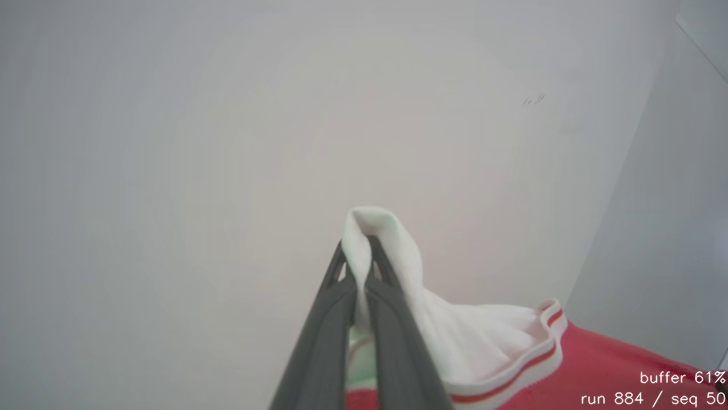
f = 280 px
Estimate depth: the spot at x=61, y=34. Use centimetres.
25.3 cm
